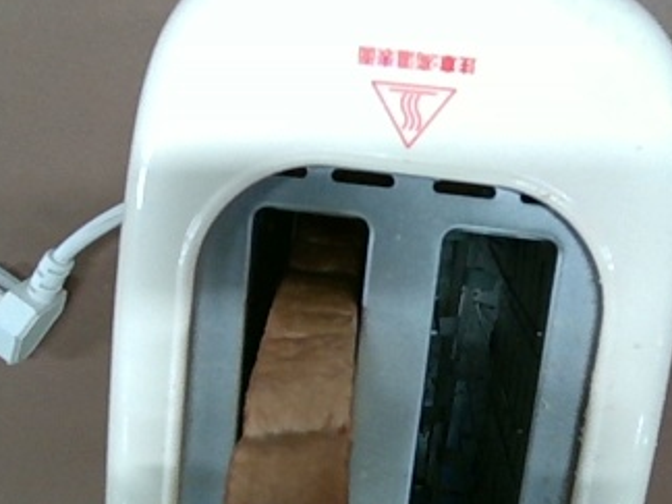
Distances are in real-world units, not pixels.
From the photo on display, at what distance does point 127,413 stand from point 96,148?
178 millimetres

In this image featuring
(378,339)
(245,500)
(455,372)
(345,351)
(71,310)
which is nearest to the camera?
(245,500)

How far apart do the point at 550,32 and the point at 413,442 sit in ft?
0.313

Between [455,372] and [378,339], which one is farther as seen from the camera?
[455,372]

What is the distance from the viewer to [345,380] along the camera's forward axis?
150 mm

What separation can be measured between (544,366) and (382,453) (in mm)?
42

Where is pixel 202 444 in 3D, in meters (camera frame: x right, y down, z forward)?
(-0.030, 0.044, 0.187)

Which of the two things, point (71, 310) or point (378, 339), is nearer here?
point (378, 339)

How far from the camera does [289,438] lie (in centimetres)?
13.6

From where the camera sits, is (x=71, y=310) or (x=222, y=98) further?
(x=71, y=310)

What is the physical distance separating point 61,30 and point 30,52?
1.6cm

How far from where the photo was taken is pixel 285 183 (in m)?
0.174

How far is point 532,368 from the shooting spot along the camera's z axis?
0.186 m

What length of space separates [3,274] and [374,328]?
0.703ft

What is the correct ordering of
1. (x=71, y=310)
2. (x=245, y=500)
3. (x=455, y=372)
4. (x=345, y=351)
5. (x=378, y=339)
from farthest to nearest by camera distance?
(x=71, y=310)
(x=455, y=372)
(x=378, y=339)
(x=345, y=351)
(x=245, y=500)

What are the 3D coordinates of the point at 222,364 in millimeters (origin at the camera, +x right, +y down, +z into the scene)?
(-25, 25, 184)

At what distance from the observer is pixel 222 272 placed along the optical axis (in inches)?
7.02

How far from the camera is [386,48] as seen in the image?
6.37 inches

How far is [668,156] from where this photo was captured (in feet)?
0.539

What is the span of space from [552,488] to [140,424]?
95mm

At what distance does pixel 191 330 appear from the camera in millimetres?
180

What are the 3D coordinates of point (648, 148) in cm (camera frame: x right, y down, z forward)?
(6.5, -2.2, 16.3)

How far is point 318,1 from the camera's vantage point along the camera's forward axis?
0.163 metres
